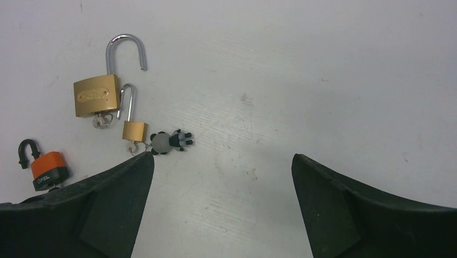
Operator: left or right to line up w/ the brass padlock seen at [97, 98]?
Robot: left
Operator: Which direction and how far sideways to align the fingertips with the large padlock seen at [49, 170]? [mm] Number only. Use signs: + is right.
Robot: -239
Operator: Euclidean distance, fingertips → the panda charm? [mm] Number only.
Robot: 176
